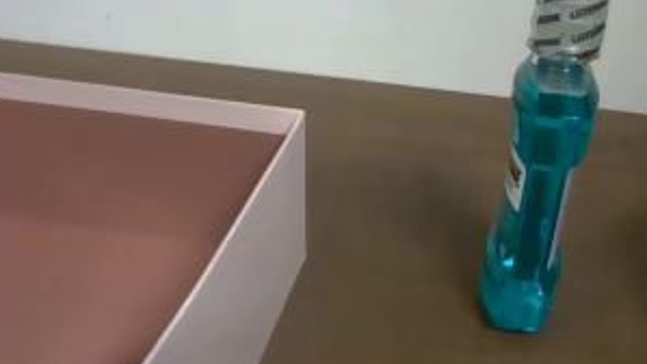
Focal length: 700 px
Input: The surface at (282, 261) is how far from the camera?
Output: 14.0 inches
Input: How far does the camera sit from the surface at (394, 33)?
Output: 23.8 inches
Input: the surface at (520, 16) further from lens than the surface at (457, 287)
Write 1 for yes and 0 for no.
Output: 1
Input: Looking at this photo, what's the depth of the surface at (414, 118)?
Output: 22.4 inches
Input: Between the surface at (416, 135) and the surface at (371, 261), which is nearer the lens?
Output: the surface at (371, 261)
